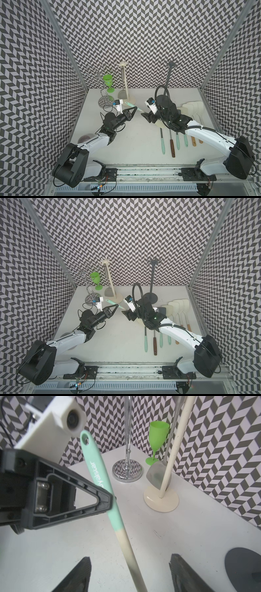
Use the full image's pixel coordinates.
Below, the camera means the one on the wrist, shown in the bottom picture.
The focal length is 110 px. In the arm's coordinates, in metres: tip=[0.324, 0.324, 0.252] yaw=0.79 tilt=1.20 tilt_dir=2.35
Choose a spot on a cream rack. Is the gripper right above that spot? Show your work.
Cream rack: pixel (161, 503)
Where the gripper would land: (120, 588)
Offset right in the picture: about 0.157 m
Offset up in the picture: about 0.243 m
Picture right, in the arm's axes = (cos(yaw), sin(yaw)) = (cos(0.79), sin(0.79)) = (0.704, 0.710)
Picture up, in the arm's axes = (-sin(yaw), cos(yaw)) = (-0.710, 0.704)
Move = offset right * picture right + offset up * picture up = 0.157 * (0.704, 0.710) + 0.243 * (-0.710, 0.704) = (-0.062, 0.283) m
Goal = tip + move = (0.324, 0.324) + (-0.062, 0.283) = (0.262, 0.607) m
Length of the move = sqrt((-0.062)^2 + 0.283^2) = 0.290 m
Lined up (within 0.02 m)? 0.290 >= 0.02, so no
